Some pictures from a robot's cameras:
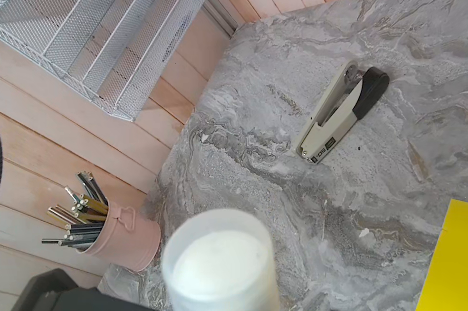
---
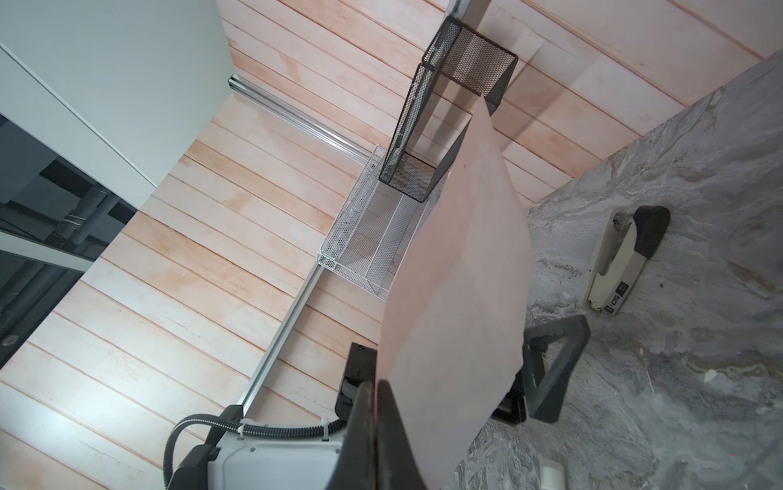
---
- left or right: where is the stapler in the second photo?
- right
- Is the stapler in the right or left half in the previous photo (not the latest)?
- right
